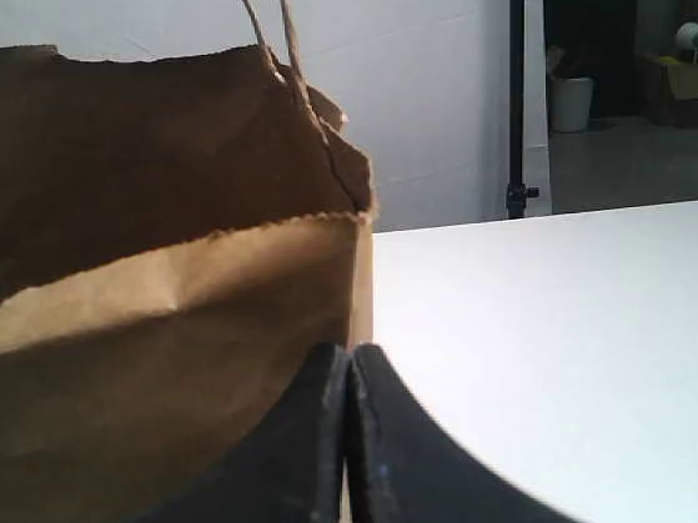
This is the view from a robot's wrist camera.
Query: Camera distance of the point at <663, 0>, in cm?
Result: 338.9 cm.
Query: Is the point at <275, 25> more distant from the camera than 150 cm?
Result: No.
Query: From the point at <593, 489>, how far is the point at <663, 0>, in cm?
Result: 374.6 cm.
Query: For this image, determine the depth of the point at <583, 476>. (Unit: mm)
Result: 377 mm.
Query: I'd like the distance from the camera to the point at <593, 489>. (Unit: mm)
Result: 368 mm.
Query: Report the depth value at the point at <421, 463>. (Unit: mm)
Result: 74 mm.
